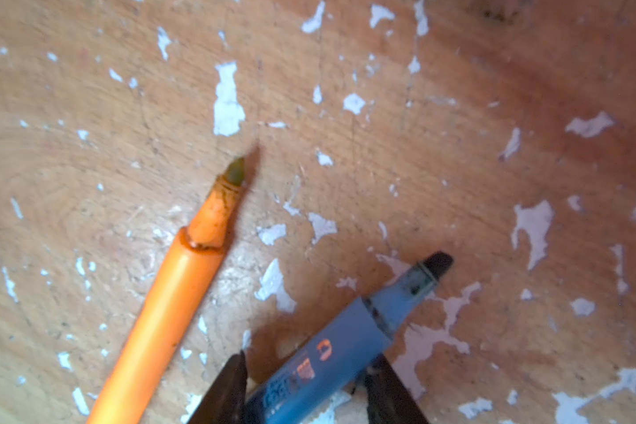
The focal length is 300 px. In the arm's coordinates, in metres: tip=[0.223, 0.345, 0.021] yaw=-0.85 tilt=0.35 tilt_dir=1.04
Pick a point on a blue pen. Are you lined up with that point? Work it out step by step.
Blue pen: pixel (338, 353)
Spot straight below the gripper: (303, 367)
Offset right in the image ~ 0.011 m
Offset up in the image ~ 0.012 m
Image right, in the arm's axes = (cos(yaw), sin(yaw)) = (cos(-0.85), sin(-0.85)) = (0.660, -0.751)
Image up, in the arm's axes = (-sin(yaw), cos(yaw)) = (0.751, 0.660)
Move = offset right * image right + offset up * image up = 0.011 * (0.660, -0.751) + 0.012 * (0.751, 0.660) = (0.016, 0.000) m
Target = tip + move = (0.223, 0.345) + (0.016, 0.000) = (0.239, 0.345) m
Length of the move = sqrt(0.016**2 + 0.000**2) = 0.016 m
Lined up (within 0.02 m)? 0.016 < 0.02, so yes
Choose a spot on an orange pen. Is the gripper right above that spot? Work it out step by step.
Orange pen: pixel (197, 252)
Spot straight below the gripper: (303, 367)
Offset right in the image ~ -0.029 m
Offset up in the image ~ 0.037 m
Image right, in the arm's axes = (cos(yaw), sin(yaw)) = (cos(-0.85), sin(-0.85)) = (0.660, -0.751)
Image up, in the arm's axes = (-sin(yaw), cos(yaw)) = (0.751, 0.660)
Move = offset right * image right + offset up * image up = -0.029 * (0.660, -0.751) + 0.037 * (0.751, 0.660) = (0.009, 0.046) m
Target = tip + move = (0.223, 0.345) + (0.009, 0.046) = (0.232, 0.391) m
Length of the move = sqrt(0.009**2 + 0.046**2) = 0.047 m
Lined up (within 0.02 m)? 0.047 >= 0.02, so no
